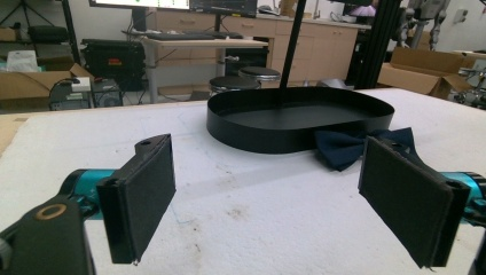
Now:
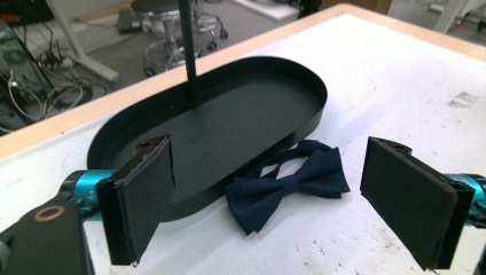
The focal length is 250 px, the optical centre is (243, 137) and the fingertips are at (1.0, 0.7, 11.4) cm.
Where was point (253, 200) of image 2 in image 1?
[338, 147]
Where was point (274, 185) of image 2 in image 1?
[356, 140]
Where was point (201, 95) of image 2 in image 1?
[283, 105]
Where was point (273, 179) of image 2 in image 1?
[354, 137]
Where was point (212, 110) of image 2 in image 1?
[293, 112]
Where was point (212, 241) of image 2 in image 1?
[301, 168]
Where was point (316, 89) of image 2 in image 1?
[379, 112]
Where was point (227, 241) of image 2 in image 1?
[314, 171]
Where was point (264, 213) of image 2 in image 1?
[347, 157]
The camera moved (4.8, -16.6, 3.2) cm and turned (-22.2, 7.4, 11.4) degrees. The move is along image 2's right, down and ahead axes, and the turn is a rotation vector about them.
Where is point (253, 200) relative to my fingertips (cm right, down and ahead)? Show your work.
Same point in image 1: (338, 147)
Lens distortion: small
Corrected for the turn = (338, 147) rotated by (22.2, -7.4, -11.4) degrees = (298, 32)
Disparity in y = 32 − 200 = -168 px
Pixels from centre = 32 − 137 = -105 px
Depth = (focal length × move down − pixels from centre × move ahead) / disparity = (250 × (-16.6) − (-105) × 3.2) / (-168) = (-4150 − (-336)) / (-168) = -3814 / (-168) = 22.7 cm
Right of the camera = (x − centre x) × depth / focal length = (253 − 243) × 22.7 / 250 = 0.9 cm
Down from the camera = (y − centre y) × depth / focal length = (200 − 137) × 22.7 / 250 = 5.7 cm
Offset = (right, down, depth) − fingertips = (0.9, 5.7, 22.7) − (1.0, 0.7, 11.4) = (-0.1, 5.0, 11.3) cm
Between the fingers? no
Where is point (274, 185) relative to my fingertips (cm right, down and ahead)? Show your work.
Same point in image 1: (356, 140)
Lens distortion: small
Corrected for the turn = (356, 140) rotated by (22.2, -7.4, -11.4) degrees = (315, 20)
Disparity in y = 20 − 185 = -165 px
Pixels from centre = 20 − 137 = -117 px
Depth = (focal length × move down − pixels from centre × move ahead) / disparity = (250 × (-16.6) − (-117) × 3.2) / (-165) = (-4150 − (-374.4)) / (-165) = -3775.6 / (-165) = 22.9 cm
Right of the camera = (x − centre x) × depth / focal length = (274 − 243) × 22.9 / 250 = 2.8 cm
Down from the camera = (y − centre y) × depth / focal length = (185 − 137) × 22.9 / 250 = 4.4 cm
Offset = (right, down, depth) − fingertips = (2.8, 4.4, 22.9) − (1.0, 0.7, 11.4) = (1.8, 3.7, 11.5) cm
Between the fingers? no
